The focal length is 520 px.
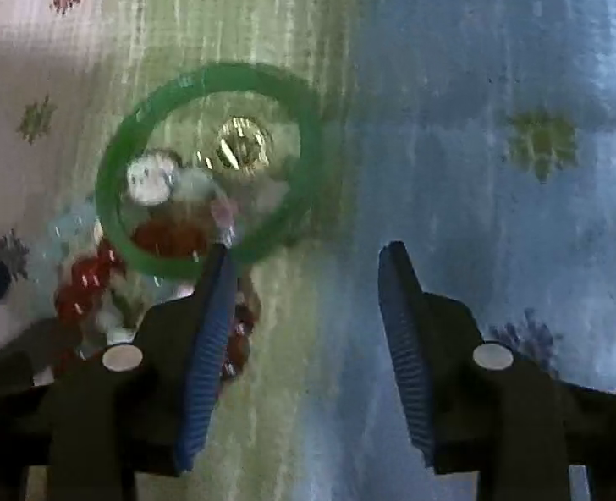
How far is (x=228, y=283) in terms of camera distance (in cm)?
11.5

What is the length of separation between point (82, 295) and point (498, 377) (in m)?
0.136

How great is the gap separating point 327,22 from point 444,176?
6.3cm

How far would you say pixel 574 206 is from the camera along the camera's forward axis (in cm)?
13.0

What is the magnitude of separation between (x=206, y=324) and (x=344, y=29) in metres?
0.106

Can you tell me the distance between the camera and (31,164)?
7.43 inches

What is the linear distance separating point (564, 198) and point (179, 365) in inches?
4.23

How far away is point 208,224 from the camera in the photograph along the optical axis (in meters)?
0.163

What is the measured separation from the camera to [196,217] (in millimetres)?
164

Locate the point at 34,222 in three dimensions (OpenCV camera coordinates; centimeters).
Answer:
(-10.8, -0.6, 18.6)

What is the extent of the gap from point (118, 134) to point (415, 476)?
0.147m

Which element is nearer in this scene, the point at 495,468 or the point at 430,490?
the point at 495,468

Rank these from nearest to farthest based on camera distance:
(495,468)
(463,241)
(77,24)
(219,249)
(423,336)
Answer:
1. (495,468)
2. (423,336)
3. (219,249)
4. (463,241)
5. (77,24)

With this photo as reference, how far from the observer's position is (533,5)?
0.440 ft

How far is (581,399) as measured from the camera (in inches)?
3.04

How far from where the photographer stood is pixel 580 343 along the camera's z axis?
128 mm

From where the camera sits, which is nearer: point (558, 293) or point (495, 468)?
point (495, 468)

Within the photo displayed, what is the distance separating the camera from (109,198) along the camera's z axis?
0.533 ft

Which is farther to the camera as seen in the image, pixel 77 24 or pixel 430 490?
pixel 77 24

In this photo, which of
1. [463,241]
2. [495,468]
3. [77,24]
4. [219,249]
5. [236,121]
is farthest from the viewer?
[77,24]

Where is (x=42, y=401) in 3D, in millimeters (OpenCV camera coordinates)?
(-44, 27, 77)

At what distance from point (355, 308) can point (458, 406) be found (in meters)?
0.071

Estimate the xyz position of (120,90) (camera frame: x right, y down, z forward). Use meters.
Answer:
(-0.070, -0.057, 0.178)
